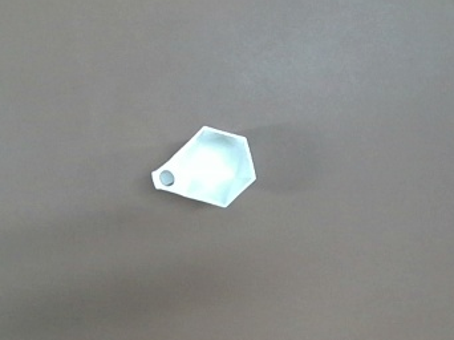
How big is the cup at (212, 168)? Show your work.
True size ≈ 9.6 cm
Edge pixels: (183, 196), (245, 138)
Size in pixels = √((245 - 183)² + (196 - 138)²) = 85 px
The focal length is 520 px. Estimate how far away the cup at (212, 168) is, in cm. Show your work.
Depth = focal length × true size / size in pixels = 520 × 9.6 / 85 = 58.7 cm
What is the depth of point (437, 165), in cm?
62.9
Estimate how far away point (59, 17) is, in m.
0.61
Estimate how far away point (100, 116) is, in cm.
62.4
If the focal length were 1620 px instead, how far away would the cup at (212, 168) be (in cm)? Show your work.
Depth = focal length × true size / size in pixels = 1620 × 9.6 / 85 = 183.0 cm
